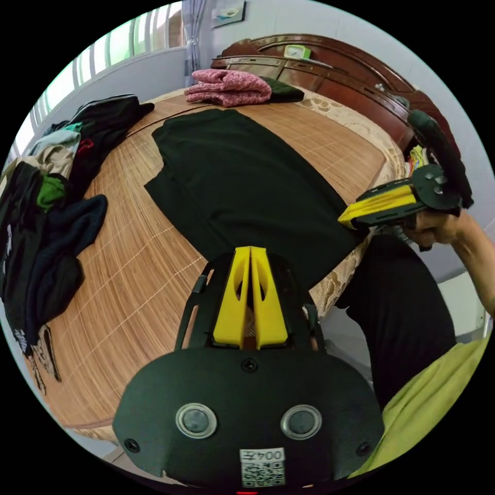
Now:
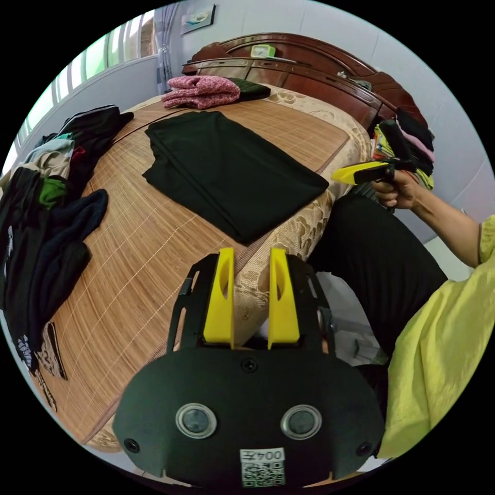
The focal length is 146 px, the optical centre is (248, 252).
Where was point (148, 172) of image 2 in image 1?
[151, 184]
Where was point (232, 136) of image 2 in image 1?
[258, 144]
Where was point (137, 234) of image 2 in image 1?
[130, 267]
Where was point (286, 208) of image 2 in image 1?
[318, 261]
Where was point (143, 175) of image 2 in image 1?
[146, 185]
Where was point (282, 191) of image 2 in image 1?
[315, 234]
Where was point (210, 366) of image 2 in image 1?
on the gripper
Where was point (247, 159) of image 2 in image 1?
[275, 179]
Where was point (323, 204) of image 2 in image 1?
[359, 251]
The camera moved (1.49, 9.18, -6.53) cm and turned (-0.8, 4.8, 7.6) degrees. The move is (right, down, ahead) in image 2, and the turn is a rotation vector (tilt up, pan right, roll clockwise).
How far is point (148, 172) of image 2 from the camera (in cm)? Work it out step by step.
Match in image 1: (151, 184)
Lens distortion: too large to triangulate
Depth by eye ≈ 30.4 cm
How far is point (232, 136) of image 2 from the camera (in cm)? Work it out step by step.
Match in image 1: (258, 144)
Lens distortion: too large to triangulate
Depth by eye ≈ 40.3 cm
